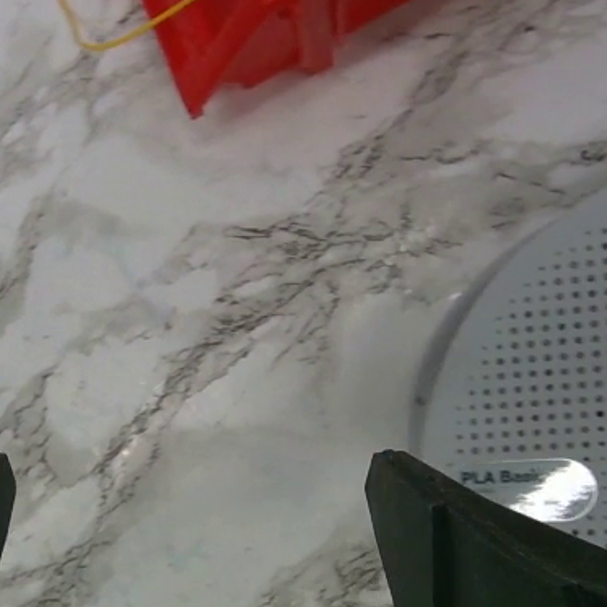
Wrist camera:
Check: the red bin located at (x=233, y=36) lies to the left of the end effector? No.
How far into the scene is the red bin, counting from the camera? Close to 214 mm.
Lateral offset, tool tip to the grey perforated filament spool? Best guess: 116 mm right.
